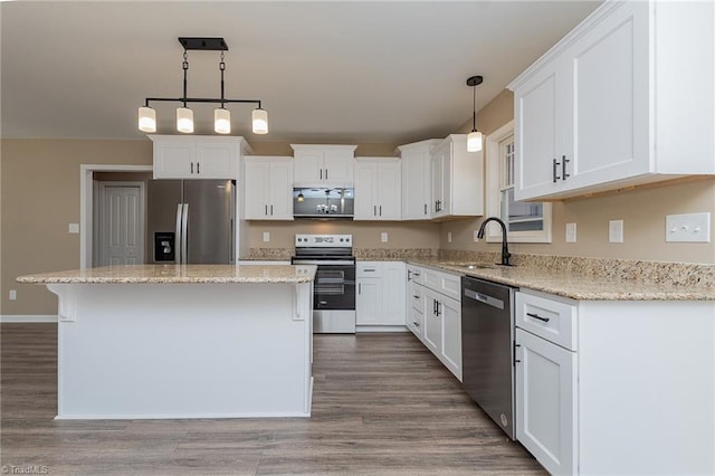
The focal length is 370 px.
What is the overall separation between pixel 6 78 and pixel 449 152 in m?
3.91

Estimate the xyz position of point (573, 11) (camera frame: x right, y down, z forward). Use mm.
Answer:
(1237, -1294, 2092)

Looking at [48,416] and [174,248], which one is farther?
[174,248]

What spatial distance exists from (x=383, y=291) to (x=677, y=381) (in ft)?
10.0

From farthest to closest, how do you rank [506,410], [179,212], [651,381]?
[179,212] → [506,410] → [651,381]

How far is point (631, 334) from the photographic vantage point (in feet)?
4.59

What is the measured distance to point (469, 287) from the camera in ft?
7.52

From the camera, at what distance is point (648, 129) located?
4.58 ft

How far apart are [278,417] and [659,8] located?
2.65 m

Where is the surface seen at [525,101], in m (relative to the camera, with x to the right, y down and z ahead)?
(1.04, -0.84, 2.25)

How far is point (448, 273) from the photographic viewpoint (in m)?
2.80

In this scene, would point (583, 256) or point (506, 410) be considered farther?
point (583, 256)

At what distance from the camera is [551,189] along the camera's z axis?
2.02 metres

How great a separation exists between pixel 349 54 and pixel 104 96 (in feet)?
7.79

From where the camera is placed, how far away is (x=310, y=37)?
2.38 m

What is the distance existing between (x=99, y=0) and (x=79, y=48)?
69 centimetres

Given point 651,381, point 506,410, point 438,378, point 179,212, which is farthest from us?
point 179,212

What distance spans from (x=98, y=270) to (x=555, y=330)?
2493 millimetres

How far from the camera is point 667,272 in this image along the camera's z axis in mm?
1650

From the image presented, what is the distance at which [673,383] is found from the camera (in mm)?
1381

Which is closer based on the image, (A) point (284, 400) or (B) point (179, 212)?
(A) point (284, 400)

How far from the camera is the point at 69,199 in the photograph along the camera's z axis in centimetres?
471

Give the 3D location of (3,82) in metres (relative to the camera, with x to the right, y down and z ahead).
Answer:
(-2.94, -1.29, 3.04)
